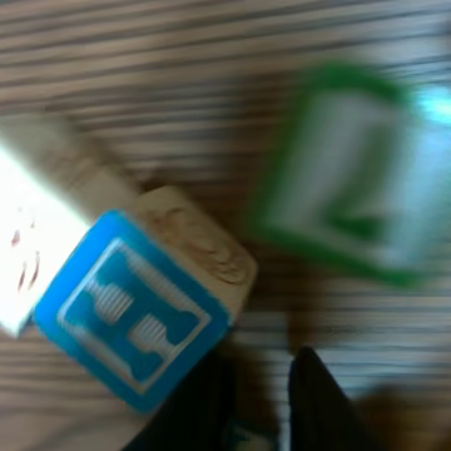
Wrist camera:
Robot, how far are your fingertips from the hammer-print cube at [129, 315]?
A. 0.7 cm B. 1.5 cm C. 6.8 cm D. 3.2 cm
D
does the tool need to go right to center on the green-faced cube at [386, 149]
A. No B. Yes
B
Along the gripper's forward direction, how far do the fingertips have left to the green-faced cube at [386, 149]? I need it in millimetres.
18 mm
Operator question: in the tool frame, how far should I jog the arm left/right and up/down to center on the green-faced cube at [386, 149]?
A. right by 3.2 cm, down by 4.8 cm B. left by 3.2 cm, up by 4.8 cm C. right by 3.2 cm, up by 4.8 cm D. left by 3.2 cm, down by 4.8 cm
C
